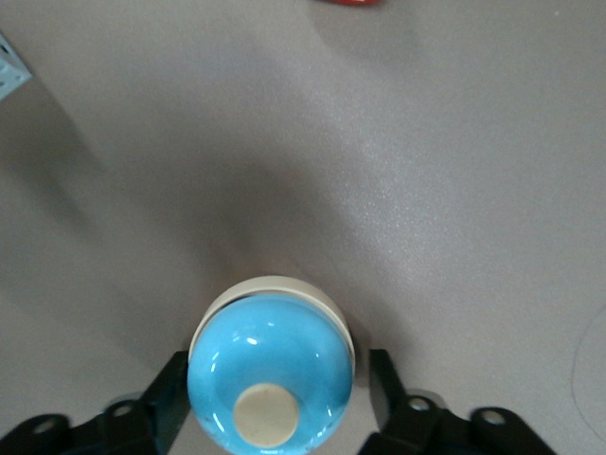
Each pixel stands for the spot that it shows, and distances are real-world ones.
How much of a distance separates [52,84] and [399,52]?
0.409 feet

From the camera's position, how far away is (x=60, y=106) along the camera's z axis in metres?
0.131

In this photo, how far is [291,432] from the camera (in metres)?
0.107

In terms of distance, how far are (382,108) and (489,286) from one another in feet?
0.268

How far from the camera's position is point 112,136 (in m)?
0.133

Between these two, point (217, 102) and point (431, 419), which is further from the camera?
point (217, 102)

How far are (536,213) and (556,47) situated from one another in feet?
0.199

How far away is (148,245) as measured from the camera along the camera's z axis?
140mm

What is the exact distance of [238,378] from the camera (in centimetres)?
11.0

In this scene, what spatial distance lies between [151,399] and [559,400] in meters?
0.162

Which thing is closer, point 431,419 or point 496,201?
point 431,419

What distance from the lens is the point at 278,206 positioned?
0.455ft

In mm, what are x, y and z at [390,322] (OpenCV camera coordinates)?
(34, 38, 147)

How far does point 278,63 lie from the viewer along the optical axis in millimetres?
131

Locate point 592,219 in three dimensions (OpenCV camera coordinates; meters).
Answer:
(0.113, -0.004, 0.142)

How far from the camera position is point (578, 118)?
136 mm

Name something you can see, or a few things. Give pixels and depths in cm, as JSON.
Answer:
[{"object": "blue bell", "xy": [272, 380], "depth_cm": 10.9}]
